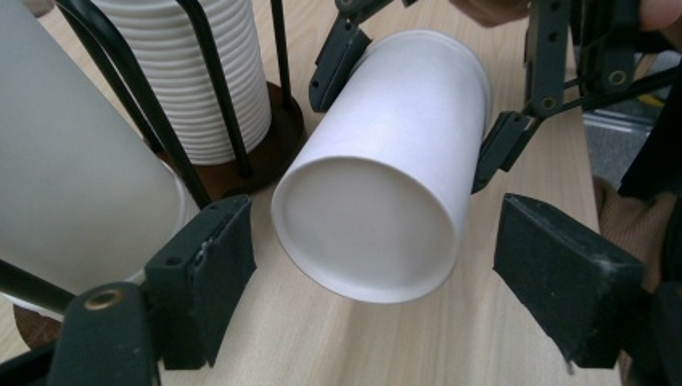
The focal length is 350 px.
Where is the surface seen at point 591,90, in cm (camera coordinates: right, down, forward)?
(9.2, -3.8, 12.7)

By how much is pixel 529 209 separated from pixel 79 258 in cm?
13.5

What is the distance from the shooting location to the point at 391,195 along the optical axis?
9.0 cm

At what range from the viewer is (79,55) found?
297 mm

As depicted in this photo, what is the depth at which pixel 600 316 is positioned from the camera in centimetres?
6.4

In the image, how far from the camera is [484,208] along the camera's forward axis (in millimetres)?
219

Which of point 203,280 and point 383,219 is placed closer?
point 203,280

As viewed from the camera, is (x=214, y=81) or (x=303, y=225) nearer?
(x=303, y=225)

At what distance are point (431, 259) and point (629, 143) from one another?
48.18 inches

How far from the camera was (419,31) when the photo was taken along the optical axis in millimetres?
144

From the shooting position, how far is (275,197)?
3.89 inches

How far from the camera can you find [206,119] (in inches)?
7.43

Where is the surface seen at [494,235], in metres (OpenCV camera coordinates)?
(0.092, 0.025, 0.209)

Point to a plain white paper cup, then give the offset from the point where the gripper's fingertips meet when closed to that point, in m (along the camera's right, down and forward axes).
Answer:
(378, 200), offset (0.000, -0.006, -0.021)

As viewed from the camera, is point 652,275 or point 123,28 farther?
point 652,275

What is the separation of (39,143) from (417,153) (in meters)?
0.10

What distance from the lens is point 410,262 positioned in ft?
0.33

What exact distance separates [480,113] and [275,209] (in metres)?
0.08
